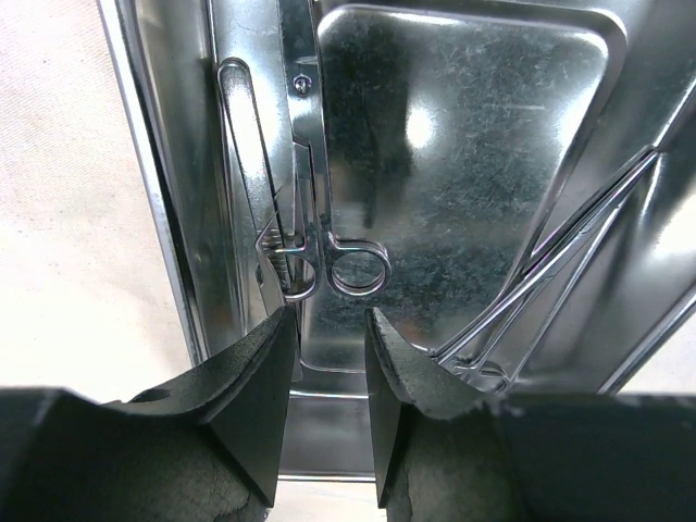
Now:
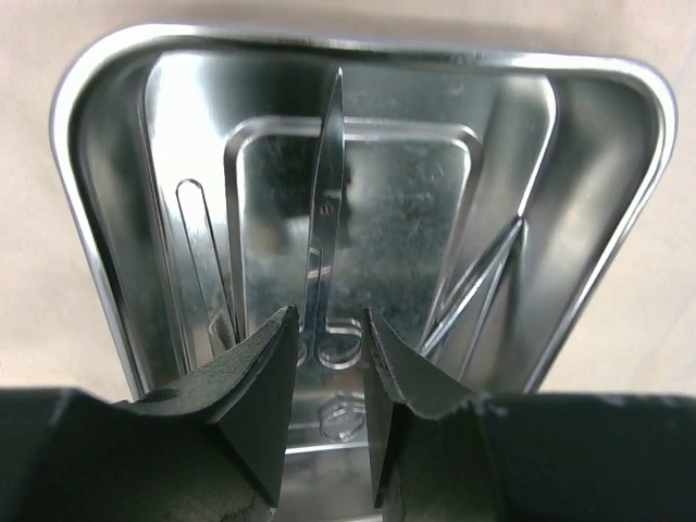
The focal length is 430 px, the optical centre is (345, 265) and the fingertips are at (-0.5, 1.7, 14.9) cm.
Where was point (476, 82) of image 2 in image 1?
out of view
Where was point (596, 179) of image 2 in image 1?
out of view
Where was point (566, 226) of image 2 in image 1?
out of view
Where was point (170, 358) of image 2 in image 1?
[222, 280]
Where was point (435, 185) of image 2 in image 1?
[554, 93]
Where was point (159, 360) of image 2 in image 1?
[210, 281]
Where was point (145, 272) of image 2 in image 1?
[200, 185]
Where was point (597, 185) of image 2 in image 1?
out of view
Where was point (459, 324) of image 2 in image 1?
[549, 278]
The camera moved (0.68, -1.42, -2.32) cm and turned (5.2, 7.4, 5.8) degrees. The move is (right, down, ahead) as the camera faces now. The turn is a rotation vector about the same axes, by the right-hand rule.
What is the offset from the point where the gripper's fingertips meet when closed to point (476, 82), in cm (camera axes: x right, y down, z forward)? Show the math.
Same point in image 1: out of view, so can't triangulate
Depth by eye ≈ 14.2 cm
Right of the camera = (x − centre x) × depth / focal length = (476 − 345) × 14.2 / 430 = 4.3 cm
Down from the camera = (y − centre y) × depth / focal length = (82 − 265) × 14.2 / 430 = -6.0 cm
From the fingertips = (right, down, depth) − fingertips = (4.3, -6.0, 14.2) − (-0.5, 1.7, 14.9) = (4.8, -7.7, -0.7) cm
Is that point where the fingertips would close? no
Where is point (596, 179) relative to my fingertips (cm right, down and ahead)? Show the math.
Same point in image 1: out of view, so can't triangulate
Depth by eye ≈ 14.4 cm
Right of the camera = (x − centre x) × depth / focal length = (596 − 345) × 14.4 / 430 = 8.4 cm
Down from the camera = (y − centre y) × depth / focal length = (179 − 265) × 14.4 / 430 = -2.9 cm
From the fingertips = (right, down, depth) − fingertips = (8.4, -2.9, 14.4) − (-0.5, 1.7, 14.9) = (8.9, -4.6, -0.5) cm
Is that point where the fingertips would close? no
